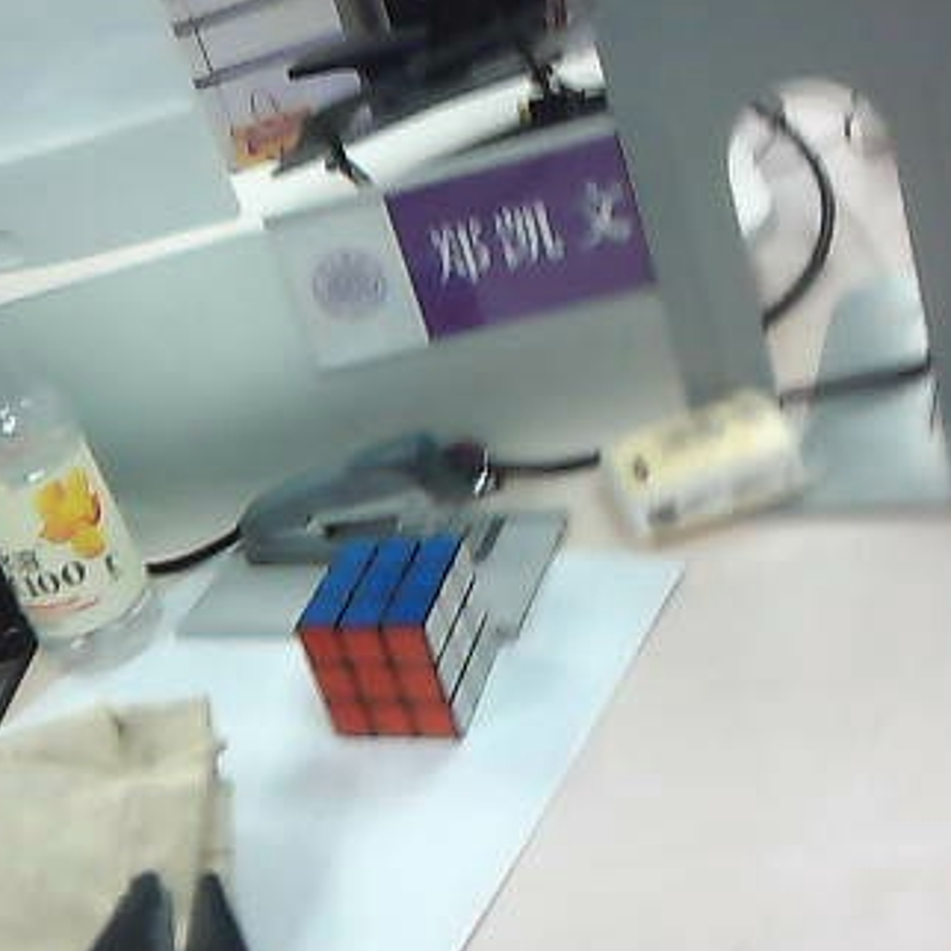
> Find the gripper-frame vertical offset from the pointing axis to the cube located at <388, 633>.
down 28.4 centimetres
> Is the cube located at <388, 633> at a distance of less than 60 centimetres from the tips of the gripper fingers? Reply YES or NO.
YES
